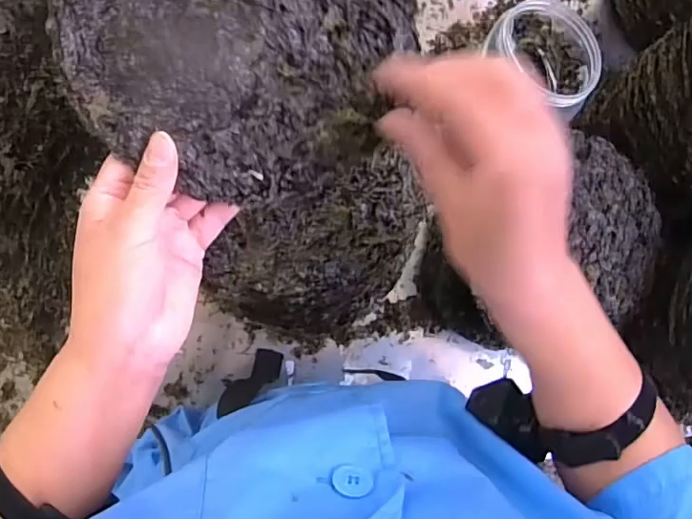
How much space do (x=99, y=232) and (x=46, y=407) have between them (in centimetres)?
9.3

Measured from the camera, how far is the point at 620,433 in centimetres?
28.6

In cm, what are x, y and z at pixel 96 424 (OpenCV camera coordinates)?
(-12.1, 8.5, 26.6)

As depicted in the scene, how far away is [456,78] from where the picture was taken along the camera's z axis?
0.791 ft

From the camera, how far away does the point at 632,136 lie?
0.609 meters

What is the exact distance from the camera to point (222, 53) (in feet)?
0.928

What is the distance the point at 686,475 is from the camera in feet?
0.935

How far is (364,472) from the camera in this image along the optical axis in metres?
0.276

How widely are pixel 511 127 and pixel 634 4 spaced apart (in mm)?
682

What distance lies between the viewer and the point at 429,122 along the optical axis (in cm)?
25.1

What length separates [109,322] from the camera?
25.9 cm

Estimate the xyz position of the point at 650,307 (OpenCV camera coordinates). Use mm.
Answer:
(359, 59, 617)

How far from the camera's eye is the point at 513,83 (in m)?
0.242

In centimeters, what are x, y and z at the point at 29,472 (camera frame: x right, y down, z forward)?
(-15.8, 11.5, 25.8)
